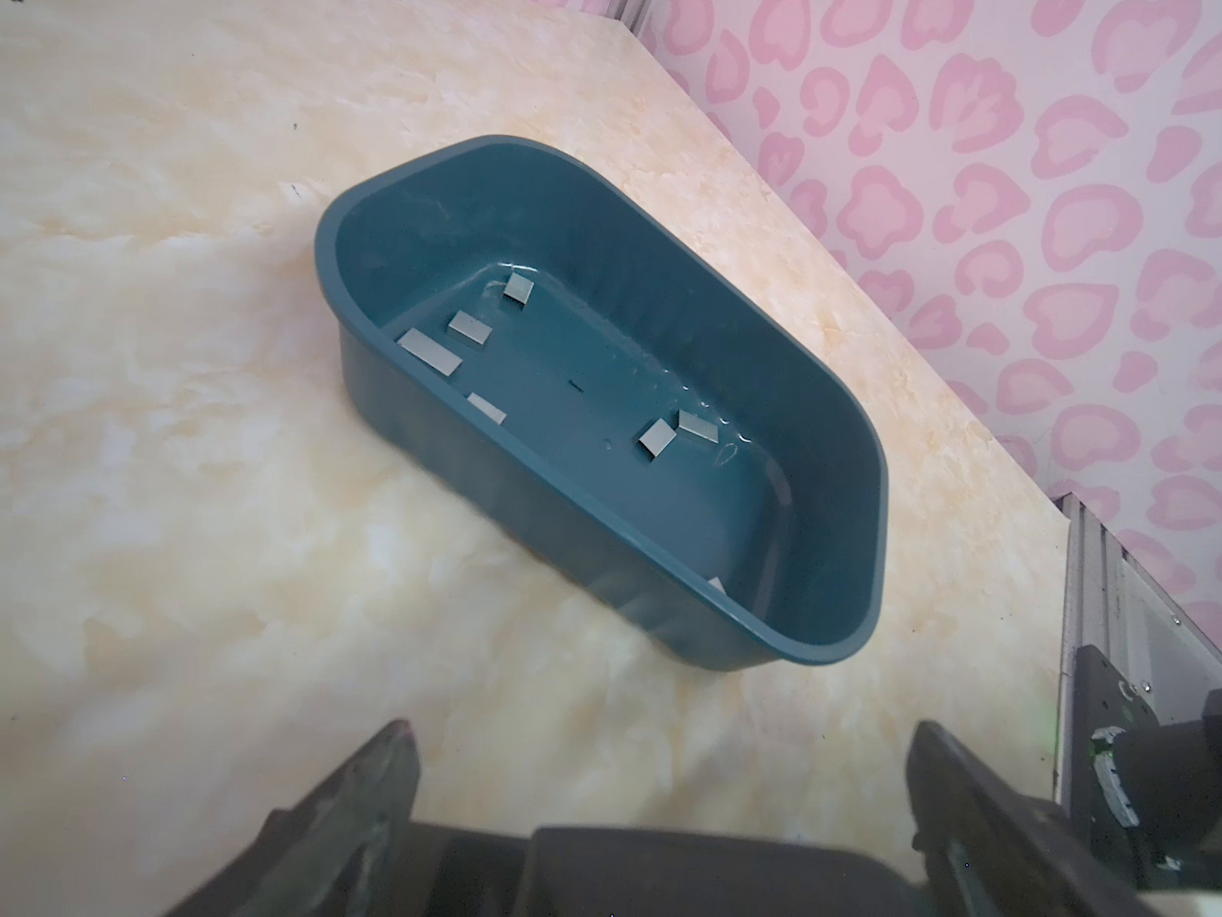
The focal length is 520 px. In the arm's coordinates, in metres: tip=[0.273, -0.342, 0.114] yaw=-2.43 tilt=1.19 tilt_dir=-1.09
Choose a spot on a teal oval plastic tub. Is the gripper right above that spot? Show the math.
Teal oval plastic tub: at (697, 313)
Going straight down, the gripper lands at: (494, 814)
Error right in the image ≈ 0.058 m
Error up in the image ≈ 0.214 m
Image right, in the arm's axes = (cos(yaw), sin(yaw)) = (cos(-2.43), sin(-2.43)) = (-0.757, -0.653)
Image up, in the arm's axes = (-sin(yaw), cos(yaw)) = (0.653, -0.757)
Move = error right * image right + error up * image up = 0.058 * (-0.757, -0.653) + 0.214 * (0.653, -0.757) = (0.096, -0.200) m
New position = tip + move = (0.273, -0.342) + (0.096, -0.200) = (0.369, -0.542) m
Distance to move = sqrt(0.096^2 + (-0.200)^2) = 0.222 m
Lined up (within 0.02 m)? 0.222 >= 0.02, so no
